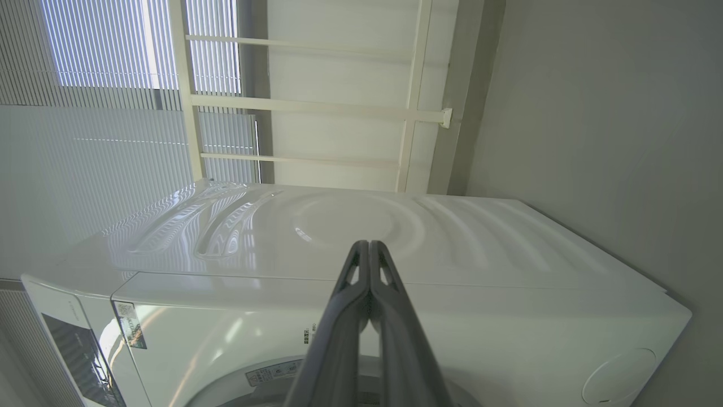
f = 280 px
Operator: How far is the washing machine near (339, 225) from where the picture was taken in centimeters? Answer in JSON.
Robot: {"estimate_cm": 44.4}
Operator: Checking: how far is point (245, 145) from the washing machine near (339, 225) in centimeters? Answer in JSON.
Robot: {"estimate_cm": 72.2}
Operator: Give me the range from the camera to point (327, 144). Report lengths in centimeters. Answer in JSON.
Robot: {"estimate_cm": 102.1}
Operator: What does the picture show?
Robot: A closed gray gripper is in front of a glossy white appliance with a control panel, with a pale rack, ribbed blinds or panels and plain walls around it.
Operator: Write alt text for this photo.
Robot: A gripper points toward a white front-loading appliance that appears turned on its side in the view.
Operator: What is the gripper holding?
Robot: Nothing visible
